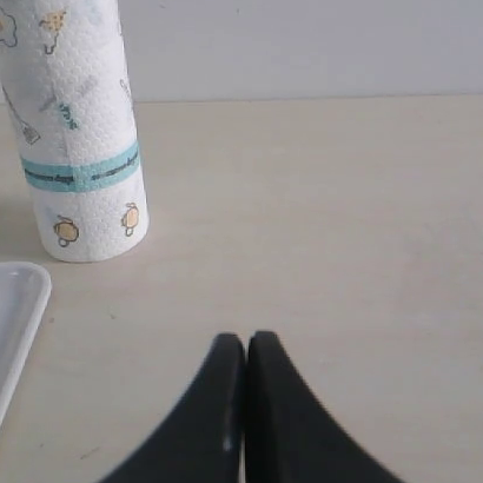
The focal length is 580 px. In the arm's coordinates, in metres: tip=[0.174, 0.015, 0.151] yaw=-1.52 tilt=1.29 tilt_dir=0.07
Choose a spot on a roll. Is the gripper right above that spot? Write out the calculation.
Roll: pixel (70, 103)
Going straight down, the gripper lands: below the picture
Offset right in the picture ≈ -0.112 m
Offset up in the picture ≈ 0.258 m
Picture right, in the arm's axes = (cos(yaw), sin(yaw)) = (cos(-1.52), sin(-1.52)) = (0.051, -0.999)
Picture up, in the arm's axes = (-sin(yaw), cos(yaw)) = (0.999, 0.051)
Move = offset right × picture right + offset up × picture up = -0.112 × (0.051, -0.999) + 0.258 × (0.999, 0.051) = (0.252, 0.125) m
New position = tip + move = (0.174, 0.015) + (0.252, 0.125) = (0.426, 0.140) m
Distance to move = √(0.252² + 0.125²) = 0.281 m
Lined up (within 0.02 m)? 0.281 ≥ 0.02, so no
